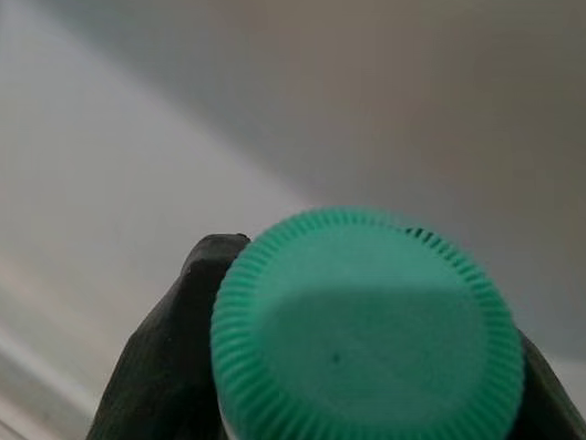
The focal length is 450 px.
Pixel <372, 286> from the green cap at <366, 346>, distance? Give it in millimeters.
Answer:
8 mm
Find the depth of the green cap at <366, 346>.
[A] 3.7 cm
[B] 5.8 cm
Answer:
[B]
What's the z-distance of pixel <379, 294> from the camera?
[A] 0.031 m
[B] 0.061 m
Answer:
[B]
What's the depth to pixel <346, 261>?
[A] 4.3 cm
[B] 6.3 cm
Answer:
[B]
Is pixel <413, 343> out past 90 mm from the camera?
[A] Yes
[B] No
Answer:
[B]
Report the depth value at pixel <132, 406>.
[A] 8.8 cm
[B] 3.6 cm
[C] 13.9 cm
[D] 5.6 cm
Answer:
[D]
